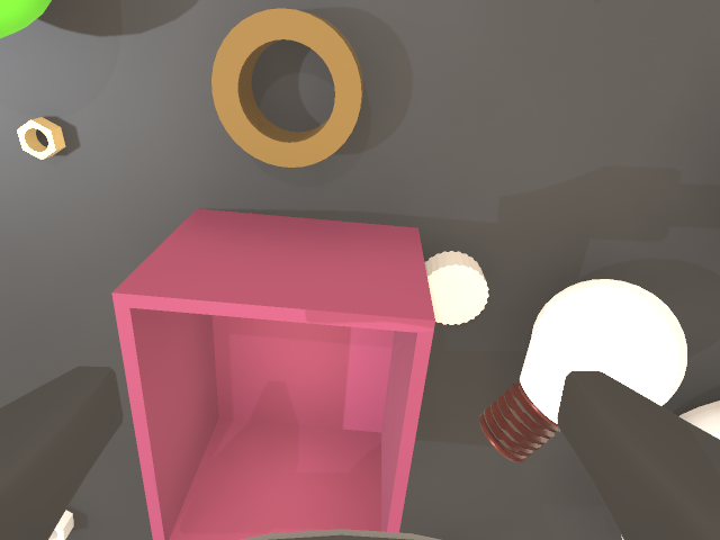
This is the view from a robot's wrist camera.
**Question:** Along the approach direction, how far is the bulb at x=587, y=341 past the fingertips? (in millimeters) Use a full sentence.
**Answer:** The bulb at x=587, y=341 lies ahead of the gripper tips, along the gripper axis, by 62 mm.

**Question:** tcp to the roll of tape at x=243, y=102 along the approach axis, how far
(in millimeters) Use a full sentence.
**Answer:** Projected onto the approach axis, the distance from the fingertips to the roll of tape at x=243, y=102 comes to 91 mm.

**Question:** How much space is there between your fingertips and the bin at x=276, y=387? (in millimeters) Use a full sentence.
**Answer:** The bin at x=276, y=387 lies roughly 142 mm from the fingertips.

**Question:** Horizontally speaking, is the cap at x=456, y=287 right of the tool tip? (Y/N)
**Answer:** Y.

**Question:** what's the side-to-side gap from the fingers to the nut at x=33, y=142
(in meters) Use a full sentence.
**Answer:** The sideways correction needed to align the end effector with the nut at x=33, y=142 is 0.119 m to the left.

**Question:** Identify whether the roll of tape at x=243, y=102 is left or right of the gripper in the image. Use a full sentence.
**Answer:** Measured against the claw, the roll of tape at x=243, y=102 lies left.

